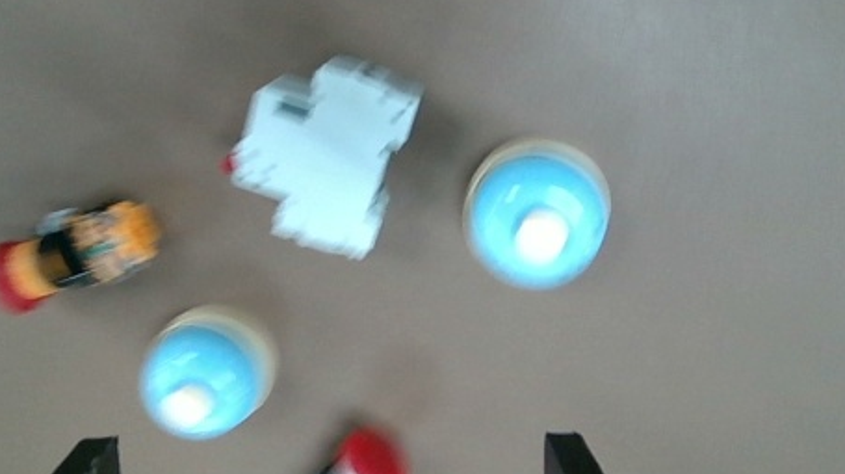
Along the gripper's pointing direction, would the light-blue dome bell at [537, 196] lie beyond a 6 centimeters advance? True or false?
true
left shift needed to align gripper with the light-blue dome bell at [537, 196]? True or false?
false
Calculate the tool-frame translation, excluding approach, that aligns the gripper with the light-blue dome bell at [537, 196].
7.8 centimeters to the right and 3.9 centimeters up
